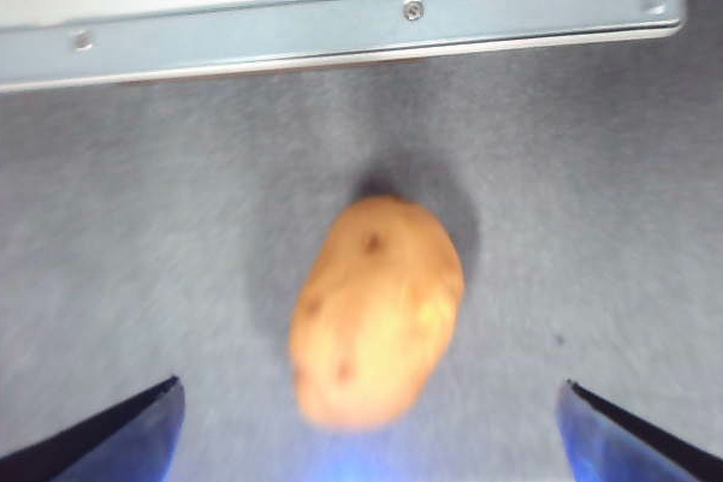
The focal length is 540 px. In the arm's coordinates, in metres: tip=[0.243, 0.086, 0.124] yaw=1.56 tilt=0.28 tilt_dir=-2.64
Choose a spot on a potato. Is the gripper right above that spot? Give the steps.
Potato: pixel (379, 299)
Where the gripper would land: (403, 336)
Error right in the picture ≈ -0.008 m
Error up in the picture ≈ 0.013 m
Picture right, in the arm's axes = (cos(yaw), sin(yaw)) = (cos(1.56), sin(1.56)) = (0.011, 1.000)
Picture up, in the arm's axes = (-sin(yaw), cos(yaw)) = (-1.000, 0.011)
Move = error right × picture right + error up × picture up = -0.008 × (0.011, 1.000) + 0.013 × (-1.000, 0.011) = (-0.013, -0.008) m
Target = tip + move = (0.243, 0.086) + (-0.013, -0.008) = (0.230, 0.078) m
Length of the move = √((-0.013)² + (-0.008)²) = 0.015 m
Lined up (within 0.02 m)? 0.015 < 0.02, so yes
